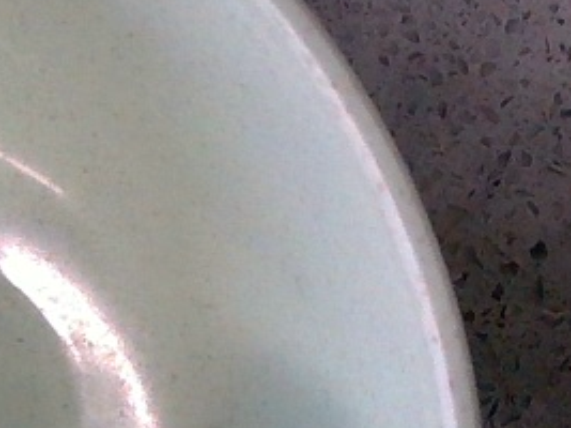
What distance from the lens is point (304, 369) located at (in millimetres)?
90

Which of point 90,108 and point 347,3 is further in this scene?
point 347,3

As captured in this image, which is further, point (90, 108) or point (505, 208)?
point (505, 208)

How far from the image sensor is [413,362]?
6.9 cm

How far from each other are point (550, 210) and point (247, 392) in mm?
57

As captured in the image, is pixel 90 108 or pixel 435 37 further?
pixel 435 37

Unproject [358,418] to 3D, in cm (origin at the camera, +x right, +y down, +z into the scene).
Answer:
(0.7, 2.0, 8.0)

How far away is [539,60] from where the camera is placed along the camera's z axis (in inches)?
5.24

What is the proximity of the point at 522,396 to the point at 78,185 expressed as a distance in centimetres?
7.0

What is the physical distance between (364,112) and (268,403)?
4.3cm

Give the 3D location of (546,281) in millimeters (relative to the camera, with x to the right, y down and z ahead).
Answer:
(39, 10, 127)

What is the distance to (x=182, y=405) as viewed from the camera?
11.1 cm

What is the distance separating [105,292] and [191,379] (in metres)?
0.018

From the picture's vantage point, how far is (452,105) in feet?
0.429

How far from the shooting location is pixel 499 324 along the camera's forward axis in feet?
0.410

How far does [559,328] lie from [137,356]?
0.062m

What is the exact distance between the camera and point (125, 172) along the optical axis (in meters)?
0.108

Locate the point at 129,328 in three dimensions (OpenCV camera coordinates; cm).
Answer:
(-2.1, 1.6, 11.6)

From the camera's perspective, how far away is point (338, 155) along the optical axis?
0.232ft

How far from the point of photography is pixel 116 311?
0.116 metres
